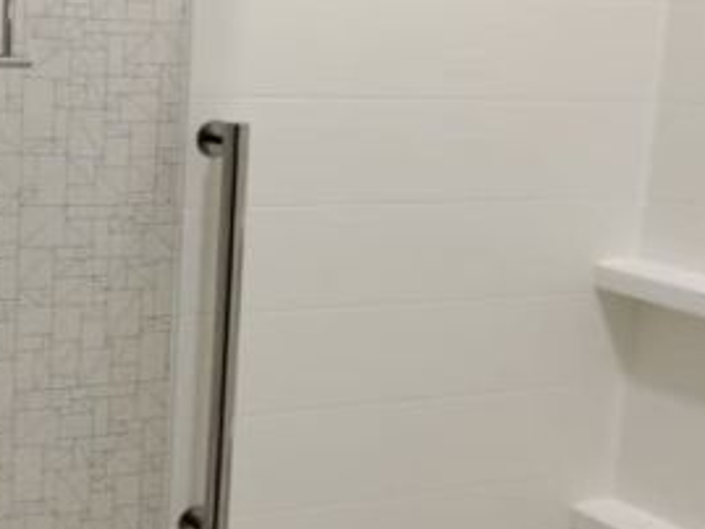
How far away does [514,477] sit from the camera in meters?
2.13

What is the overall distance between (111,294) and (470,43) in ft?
2.09

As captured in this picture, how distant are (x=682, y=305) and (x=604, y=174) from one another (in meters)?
0.24

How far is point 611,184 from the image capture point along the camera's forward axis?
6.92ft

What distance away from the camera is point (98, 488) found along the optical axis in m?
1.74

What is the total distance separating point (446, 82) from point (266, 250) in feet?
1.19

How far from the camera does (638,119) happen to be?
211 centimetres

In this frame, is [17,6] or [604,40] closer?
[17,6]

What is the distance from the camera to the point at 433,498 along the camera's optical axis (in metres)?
2.05

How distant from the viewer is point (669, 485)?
214 centimetres

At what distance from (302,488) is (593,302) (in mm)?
569

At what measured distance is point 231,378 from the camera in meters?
1.72

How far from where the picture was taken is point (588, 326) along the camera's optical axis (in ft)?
7.05

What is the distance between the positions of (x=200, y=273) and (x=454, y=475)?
0.56 meters

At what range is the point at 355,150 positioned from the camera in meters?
1.86

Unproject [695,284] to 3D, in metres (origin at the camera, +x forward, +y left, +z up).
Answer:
(1.99, -0.49, -0.03)

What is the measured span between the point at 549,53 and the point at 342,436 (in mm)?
641

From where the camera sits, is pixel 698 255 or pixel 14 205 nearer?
pixel 14 205

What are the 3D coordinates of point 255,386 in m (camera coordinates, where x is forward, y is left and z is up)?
(1.84, 0.14, -0.17)

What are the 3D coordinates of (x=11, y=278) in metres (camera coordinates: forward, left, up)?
(1.62, 0.43, -0.02)
